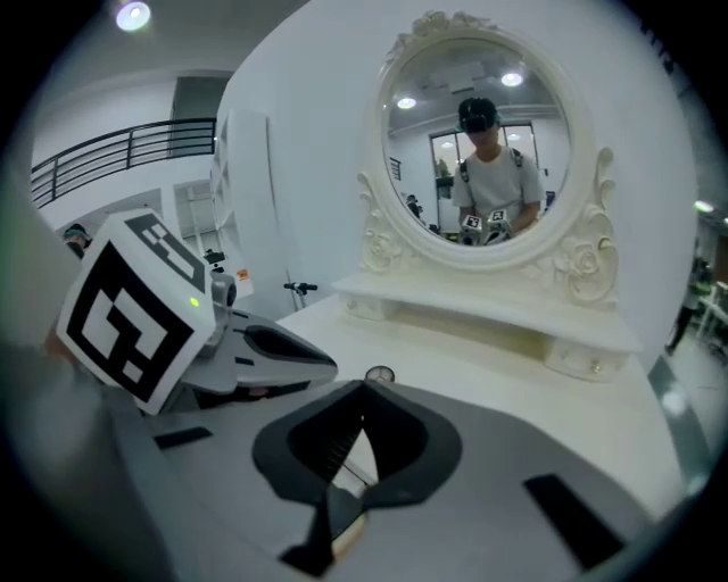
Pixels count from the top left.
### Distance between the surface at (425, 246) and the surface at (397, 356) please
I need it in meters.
0.273m

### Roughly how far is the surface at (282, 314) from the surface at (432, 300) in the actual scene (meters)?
1.019m

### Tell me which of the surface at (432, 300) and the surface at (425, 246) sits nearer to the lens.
the surface at (432, 300)

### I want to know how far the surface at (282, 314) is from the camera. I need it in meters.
1.075m

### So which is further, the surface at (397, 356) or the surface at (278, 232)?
the surface at (278, 232)

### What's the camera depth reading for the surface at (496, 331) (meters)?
0.345m

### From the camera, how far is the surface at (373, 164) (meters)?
0.419m

